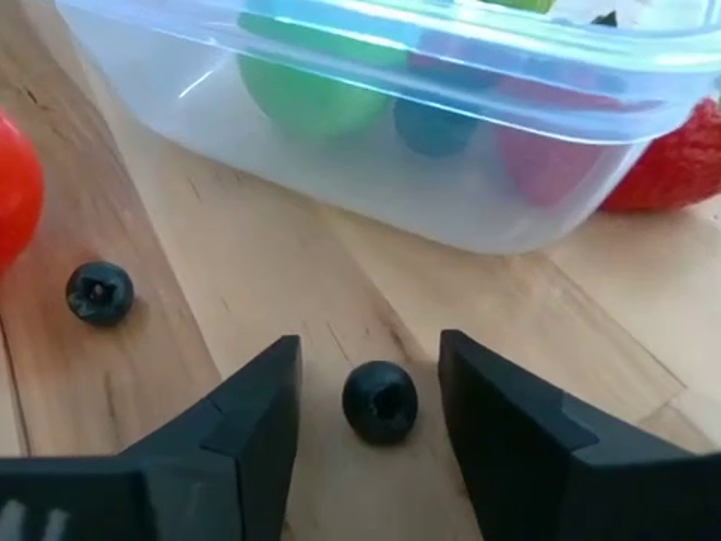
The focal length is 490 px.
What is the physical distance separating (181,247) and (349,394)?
6.3 centimetres

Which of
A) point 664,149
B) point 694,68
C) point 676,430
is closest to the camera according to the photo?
point 694,68

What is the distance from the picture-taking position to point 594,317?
11.9 cm

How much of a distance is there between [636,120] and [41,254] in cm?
13.9

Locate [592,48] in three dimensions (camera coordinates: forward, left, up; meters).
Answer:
(0.067, -0.031, 0.030)

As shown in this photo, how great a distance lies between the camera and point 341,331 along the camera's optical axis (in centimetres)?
11.4

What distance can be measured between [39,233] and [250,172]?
62mm

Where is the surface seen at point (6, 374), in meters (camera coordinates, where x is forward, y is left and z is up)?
(0.105, 0.081, -0.024)

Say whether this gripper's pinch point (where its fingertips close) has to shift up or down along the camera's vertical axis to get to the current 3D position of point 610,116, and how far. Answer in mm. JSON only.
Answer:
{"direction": "up", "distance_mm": 42}

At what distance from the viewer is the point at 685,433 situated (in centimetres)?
10.3

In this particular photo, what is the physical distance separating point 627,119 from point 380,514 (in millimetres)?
79

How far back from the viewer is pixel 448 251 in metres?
0.129

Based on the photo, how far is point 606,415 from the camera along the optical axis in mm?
70

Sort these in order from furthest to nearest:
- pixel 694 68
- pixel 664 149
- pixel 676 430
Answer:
1. pixel 664 149
2. pixel 676 430
3. pixel 694 68

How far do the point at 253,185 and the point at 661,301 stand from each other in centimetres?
11.1

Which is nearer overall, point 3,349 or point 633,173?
point 3,349

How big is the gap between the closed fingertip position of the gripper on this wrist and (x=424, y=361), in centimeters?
1.1

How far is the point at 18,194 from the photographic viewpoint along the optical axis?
4.31 inches

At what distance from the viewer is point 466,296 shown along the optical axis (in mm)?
121

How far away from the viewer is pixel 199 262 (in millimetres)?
125

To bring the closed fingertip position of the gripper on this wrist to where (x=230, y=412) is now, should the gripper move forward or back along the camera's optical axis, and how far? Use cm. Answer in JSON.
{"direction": "back", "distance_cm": 4.1}

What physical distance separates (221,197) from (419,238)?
58 millimetres

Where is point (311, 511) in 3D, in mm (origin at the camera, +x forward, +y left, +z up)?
(91, 9, -46)

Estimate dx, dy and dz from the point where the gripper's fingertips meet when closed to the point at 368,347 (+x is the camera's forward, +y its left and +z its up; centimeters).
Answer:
(0.3, 0.1, 0.1)

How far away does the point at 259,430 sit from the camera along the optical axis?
67 millimetres
